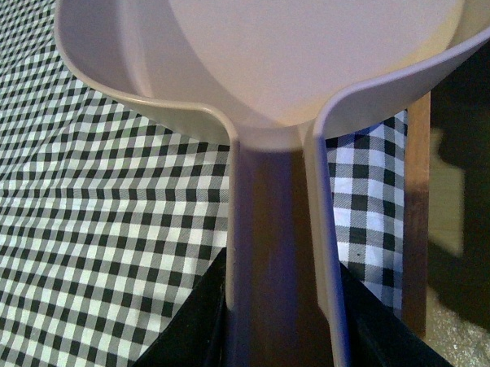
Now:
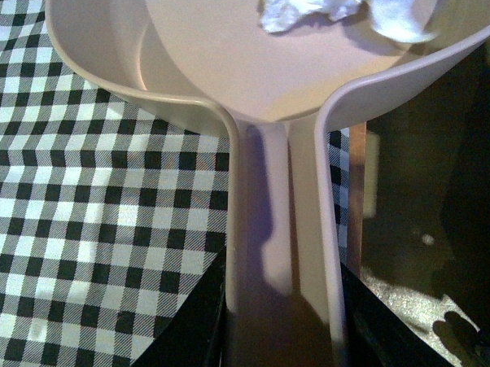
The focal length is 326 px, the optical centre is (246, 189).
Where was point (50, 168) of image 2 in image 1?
[164, 201]
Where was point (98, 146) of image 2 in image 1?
[199, 185]
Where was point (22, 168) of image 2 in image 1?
[145, 201]
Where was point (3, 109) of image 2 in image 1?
[133, 158]
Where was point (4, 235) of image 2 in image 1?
[131, 251]
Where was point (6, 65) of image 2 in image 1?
[137, 126]
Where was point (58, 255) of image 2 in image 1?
[168, 267]
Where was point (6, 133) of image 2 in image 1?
[135, 175]
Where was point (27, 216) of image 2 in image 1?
[147, 238]
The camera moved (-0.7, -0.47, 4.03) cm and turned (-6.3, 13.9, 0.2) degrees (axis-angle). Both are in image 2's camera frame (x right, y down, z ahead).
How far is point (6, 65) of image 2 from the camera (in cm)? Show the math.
Same point in image 1: (137, 126)
Lens distortion: small
With the camera's turn undone = (137, 126) rotated by (6.3, -13.9, -0.2) degrees = (34, 78)
Shift in x = 34 - 6 = 28 px
Pixels from centre = 34 - 246 = -212 px
Depth = (focal length * move right - pixels from centre * move ahead) / shift = (326 * (-0.7) - (-212) * 4.03) / 28 = (-228.2 - (-854.36)) / 28 = 626.16 / 28 = 22.4 cm
